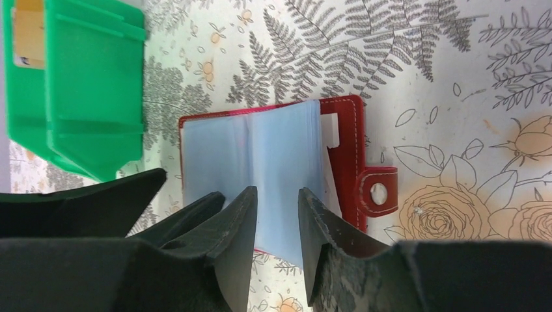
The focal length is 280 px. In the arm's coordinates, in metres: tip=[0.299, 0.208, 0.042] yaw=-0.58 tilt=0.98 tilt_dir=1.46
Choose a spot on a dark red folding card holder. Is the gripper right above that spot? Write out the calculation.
Dark red folding card holder: at (351, 164)
Spot straight below the gripper: (312, 185)
Offset right in the image: about 0.028 m
Offset up in the image: about 0.015 m
Image right, in the arm's axes = (cos(yaw), sin(yaw)) = (cos(-0.58), sin(-0.58)) = (0.836, -0.548)
Image up, in the arm's axes = (-sin(yaw), cos(yaw)) = (0.548, 0.836)
Move = offset right * image right + offset up * image up = 0.028 * (0.836, -0.548) + 0.015 * (0.548, 0.836) = (0.032, -0.003) m
Target = tip + move = (0.299, 0.208) + (0.032, -0.003) = (0.331, 0.205) m
Distance to move = sqrt(0.032^2 + (-0.003)^2) = 0.032 m
Lined up (within 0.02 m)? 0.032 >= 0.02, so no
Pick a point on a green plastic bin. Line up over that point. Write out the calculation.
Green plastic bin: at (73, 102)
Spot straight below the gripper: (312, 185)
Offset right in the image: about -0.180 m
Offset up in the image: about 0.061 m
Image right, in the arm's axes = (cos(yaw), sin(yaw)) = (cos(-0.58), sin(-0.58)) = (0.836, -0.548)
Image up, in the arm's axes = (-sin(yaw), cos(yaw)) = (0.548, 0.836)
Move = offset right * image right + offset up * image up = -0.180 * (0.836, -0.548) + 0.061 * (0.548, 0.836) = (-0.117, 0.150) m
Target = tip + move = (0.299, 0.208) + (-0.117, 0.150) = (0.182, 0.358) m
Distance to move = sqrt((-0.117)^2 + 0.150^2) = 0.190 m
Lined up before the move (within 0.02 m)? 0.190 >= 0.02, so no
